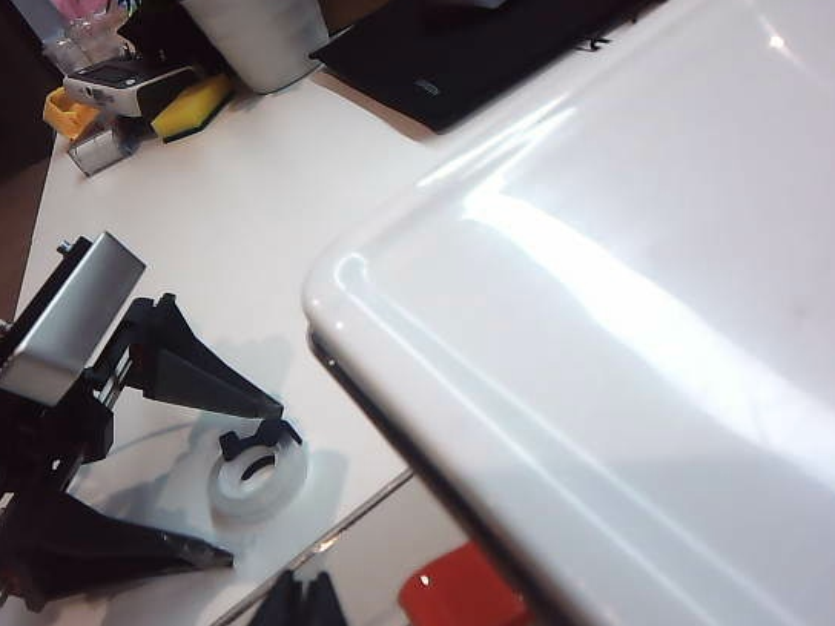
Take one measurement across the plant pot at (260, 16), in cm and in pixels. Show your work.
True span ≈ 12.7 cm
Edge pixels: (221, 50), (314, 0)
Span in the image = sqrt((314 - 221)^2 + (50 - 0)^2) = 106 px
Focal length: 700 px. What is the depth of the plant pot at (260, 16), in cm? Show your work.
Distance from the camera = focal length * true span / span in the image = 700 * 12.7 / 106 = 83.9 cm
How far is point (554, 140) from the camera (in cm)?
13.3
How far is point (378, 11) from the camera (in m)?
0.82
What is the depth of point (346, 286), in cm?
12.8
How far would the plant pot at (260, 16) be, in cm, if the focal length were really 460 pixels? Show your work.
Distance from the camera = focal length * true span / span in the image = 460 * 12.7 / 106 = 55.1 cm
